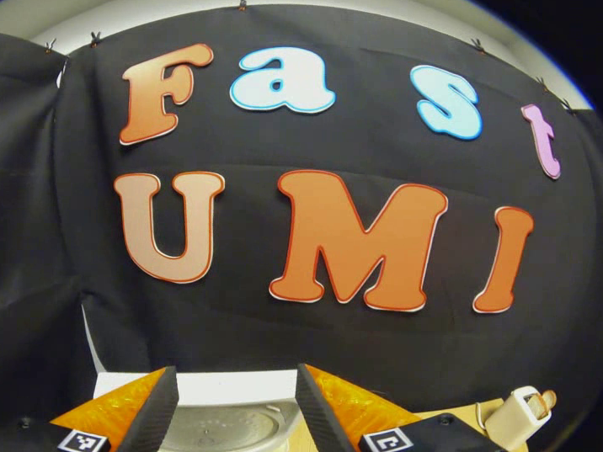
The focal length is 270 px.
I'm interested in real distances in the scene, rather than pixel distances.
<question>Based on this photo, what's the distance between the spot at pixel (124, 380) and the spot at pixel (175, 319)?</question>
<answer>around 0.524 metres</answer>
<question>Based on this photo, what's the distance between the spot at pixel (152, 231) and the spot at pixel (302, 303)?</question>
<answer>around 0.443 metres</answer>
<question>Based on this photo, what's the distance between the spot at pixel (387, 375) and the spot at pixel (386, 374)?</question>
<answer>around 0.008 metres</answer>
